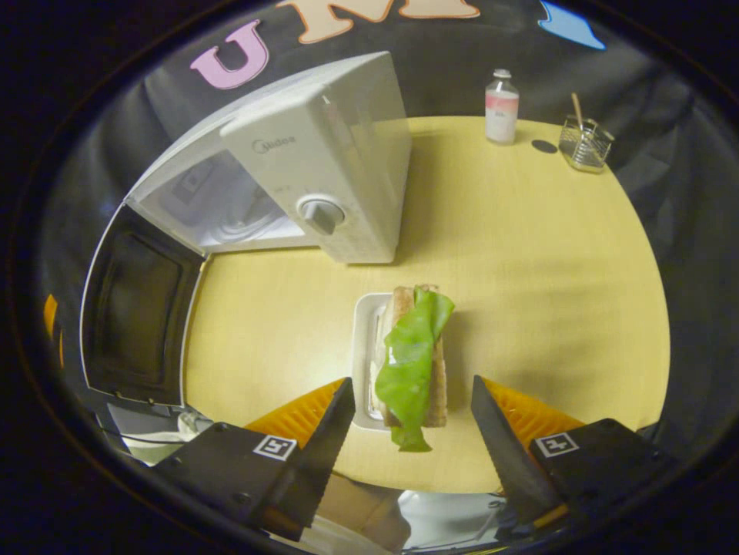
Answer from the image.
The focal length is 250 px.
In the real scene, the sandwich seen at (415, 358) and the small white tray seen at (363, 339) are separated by 11.9 centimeters, point to point.
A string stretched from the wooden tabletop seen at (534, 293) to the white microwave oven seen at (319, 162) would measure 27.1 centimeters.
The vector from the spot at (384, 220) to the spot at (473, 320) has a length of 15.9 centimeters.
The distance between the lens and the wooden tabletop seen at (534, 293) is 24.5 centimeters.
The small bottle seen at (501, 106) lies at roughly 28.2 centimeters from the camera.
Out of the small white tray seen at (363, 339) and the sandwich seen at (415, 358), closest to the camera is the sandwich.
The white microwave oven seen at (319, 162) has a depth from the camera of 15.6 centimeters.
